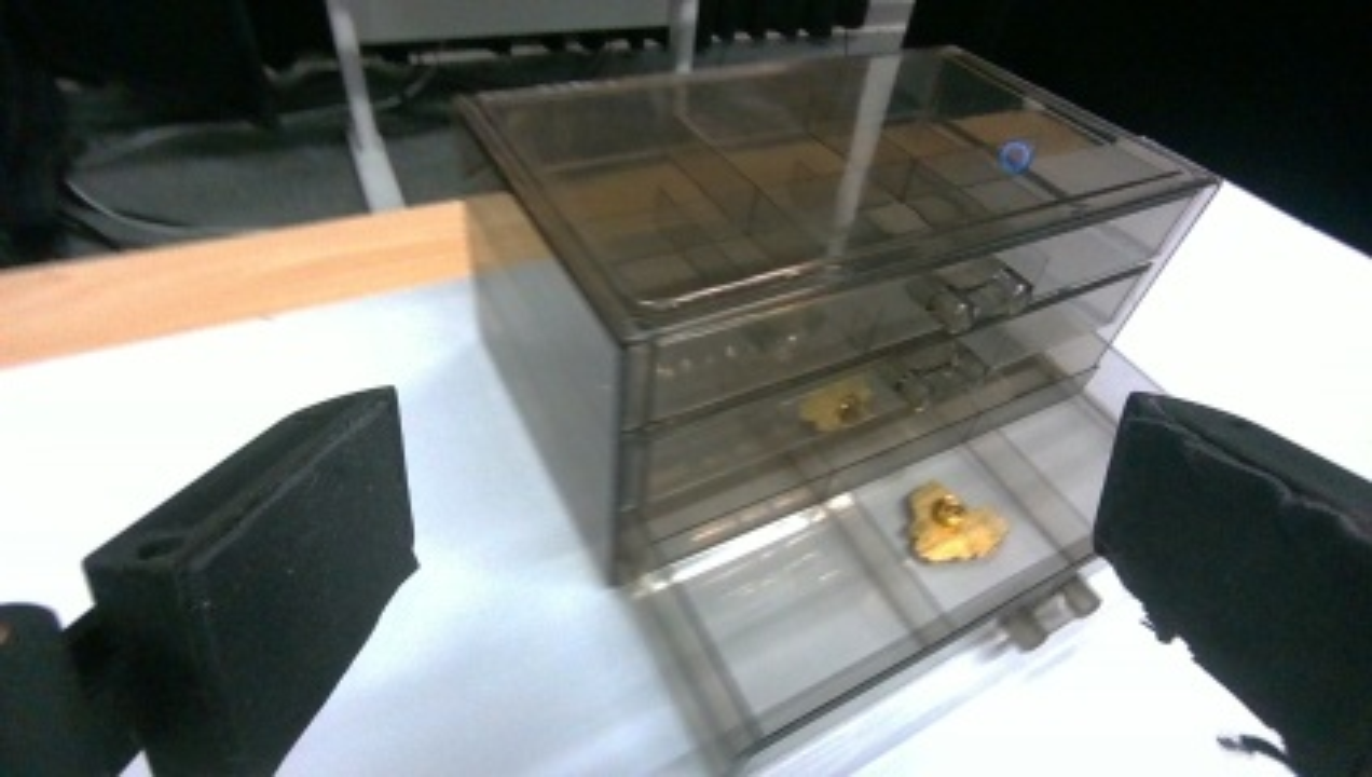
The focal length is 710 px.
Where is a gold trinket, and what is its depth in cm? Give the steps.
Location: (956, 526)
Opposite edges: (955, 498), (959, 562)
Apparent span = √((959 - 955)² + (562 - 498)²) = 64 px
True span ≈ 2.3 cm
Distance from the camera = focal length × true span / apparent span = 710 × 2.3 / 64 = 25.5 cm
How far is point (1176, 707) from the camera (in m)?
0.22
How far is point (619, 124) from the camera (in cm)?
23.4
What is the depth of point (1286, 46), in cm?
79.0
